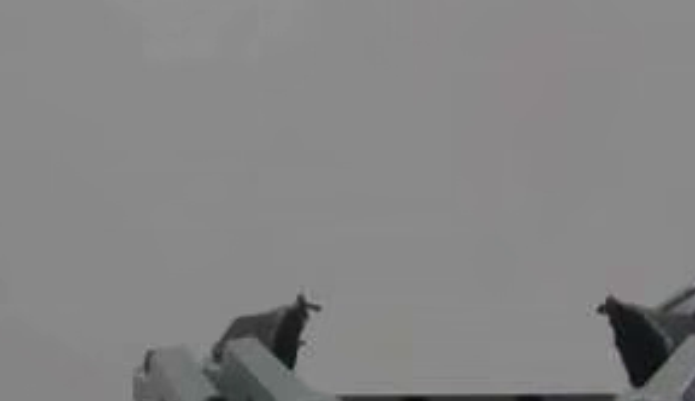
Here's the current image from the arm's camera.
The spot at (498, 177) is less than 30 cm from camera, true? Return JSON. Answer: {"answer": false}
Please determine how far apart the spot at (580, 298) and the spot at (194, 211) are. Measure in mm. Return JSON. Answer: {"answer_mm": 297}
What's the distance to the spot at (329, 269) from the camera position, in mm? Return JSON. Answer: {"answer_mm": 604}
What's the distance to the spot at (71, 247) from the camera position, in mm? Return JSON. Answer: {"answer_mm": 612}
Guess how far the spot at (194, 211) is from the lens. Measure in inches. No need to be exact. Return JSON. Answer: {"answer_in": 24}
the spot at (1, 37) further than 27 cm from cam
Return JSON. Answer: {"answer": true}
